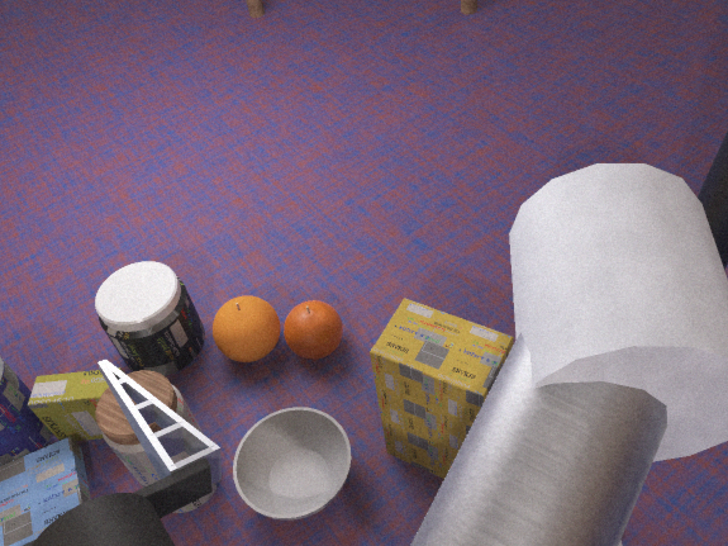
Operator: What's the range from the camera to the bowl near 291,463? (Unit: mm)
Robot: 648 mm
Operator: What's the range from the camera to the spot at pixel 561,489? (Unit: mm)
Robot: 226 mm
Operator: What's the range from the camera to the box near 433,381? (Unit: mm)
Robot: 507 mm
